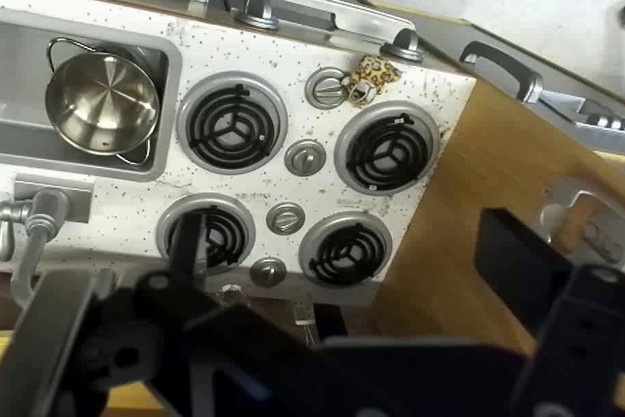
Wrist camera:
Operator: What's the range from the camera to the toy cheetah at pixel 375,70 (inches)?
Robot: Approx. 22.8 inches
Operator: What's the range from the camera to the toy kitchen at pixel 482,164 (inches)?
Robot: Approx. 23.0 inches
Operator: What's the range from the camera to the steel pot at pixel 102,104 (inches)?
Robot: Approx. 23.3 inches
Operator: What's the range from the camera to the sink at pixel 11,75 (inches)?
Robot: Approx. 23.7 inches
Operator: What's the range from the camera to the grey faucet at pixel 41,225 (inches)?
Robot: Approx. 22.3 inches
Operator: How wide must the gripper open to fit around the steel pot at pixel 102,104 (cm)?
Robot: Approx. 12.7 centimetres
